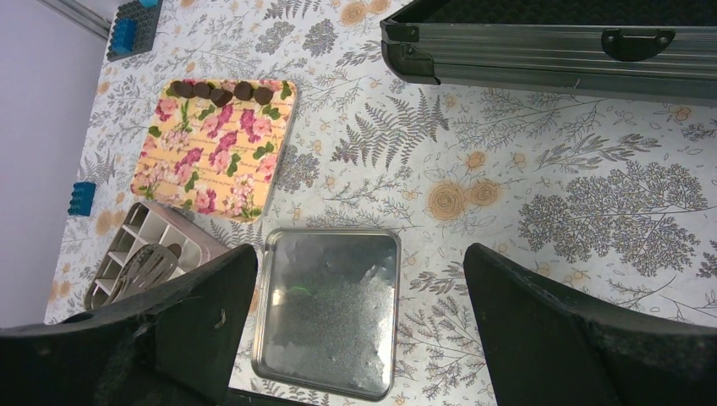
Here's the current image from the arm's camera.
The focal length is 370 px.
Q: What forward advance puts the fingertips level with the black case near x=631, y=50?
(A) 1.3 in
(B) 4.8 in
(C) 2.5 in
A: B
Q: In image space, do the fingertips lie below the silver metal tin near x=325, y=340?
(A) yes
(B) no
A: B
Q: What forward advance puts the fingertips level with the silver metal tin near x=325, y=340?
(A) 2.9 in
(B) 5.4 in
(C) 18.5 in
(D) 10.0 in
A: A
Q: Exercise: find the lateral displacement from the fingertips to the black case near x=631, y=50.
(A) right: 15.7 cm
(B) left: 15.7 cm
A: A
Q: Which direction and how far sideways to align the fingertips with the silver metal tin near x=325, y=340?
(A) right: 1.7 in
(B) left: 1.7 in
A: B
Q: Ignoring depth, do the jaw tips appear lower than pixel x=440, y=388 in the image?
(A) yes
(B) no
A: B
